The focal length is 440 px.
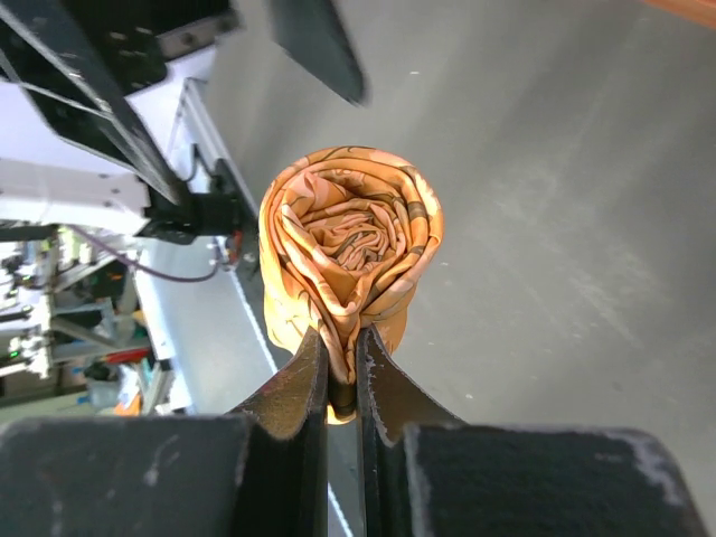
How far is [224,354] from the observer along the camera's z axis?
0.73 meters

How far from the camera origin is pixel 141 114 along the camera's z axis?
2.641 feet

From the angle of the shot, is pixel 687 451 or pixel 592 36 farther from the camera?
pixel 592 36

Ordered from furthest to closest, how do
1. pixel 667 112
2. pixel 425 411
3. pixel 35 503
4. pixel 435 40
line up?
1. pixel 435 40
2. pixel 667 112
3. pixel 425 411
4. pixel 35 503

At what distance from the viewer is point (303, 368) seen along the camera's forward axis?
3.97 inches

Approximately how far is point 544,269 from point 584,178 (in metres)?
0.07

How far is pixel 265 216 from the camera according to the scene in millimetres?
135

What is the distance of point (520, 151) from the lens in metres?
0.31

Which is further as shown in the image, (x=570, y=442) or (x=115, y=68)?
(x=115, y=68)

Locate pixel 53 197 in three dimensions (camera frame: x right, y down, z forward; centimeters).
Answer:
(-32.2, -7.9, 45.7)

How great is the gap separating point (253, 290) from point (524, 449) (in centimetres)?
61.9

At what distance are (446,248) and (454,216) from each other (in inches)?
1.10

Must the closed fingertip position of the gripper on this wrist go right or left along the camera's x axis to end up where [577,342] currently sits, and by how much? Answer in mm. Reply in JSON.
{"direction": "right", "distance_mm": 150}

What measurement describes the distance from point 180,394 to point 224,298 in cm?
32.3

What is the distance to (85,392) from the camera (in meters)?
4.21

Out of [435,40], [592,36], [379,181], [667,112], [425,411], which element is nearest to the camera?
[425,411]

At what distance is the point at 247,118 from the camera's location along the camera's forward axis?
2.034 ft

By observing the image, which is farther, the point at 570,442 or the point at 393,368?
the point at 393,368

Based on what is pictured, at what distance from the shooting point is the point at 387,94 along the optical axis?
1.337 feet

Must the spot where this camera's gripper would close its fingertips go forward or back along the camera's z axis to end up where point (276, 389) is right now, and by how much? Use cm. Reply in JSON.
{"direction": "back", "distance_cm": 6.1}

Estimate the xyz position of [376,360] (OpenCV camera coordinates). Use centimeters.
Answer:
(0.5, 2.1, 10.7)

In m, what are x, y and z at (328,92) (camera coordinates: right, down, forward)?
(-0.032, -0.196, 0.475)

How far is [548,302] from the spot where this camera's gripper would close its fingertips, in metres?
0.21

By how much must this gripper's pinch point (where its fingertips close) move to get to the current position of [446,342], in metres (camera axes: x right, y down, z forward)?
(0.080, 0.040, 0.227)

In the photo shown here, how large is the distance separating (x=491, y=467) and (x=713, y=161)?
27.6cm

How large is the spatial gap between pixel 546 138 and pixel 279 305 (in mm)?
241

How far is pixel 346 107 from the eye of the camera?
45.4 centimetres
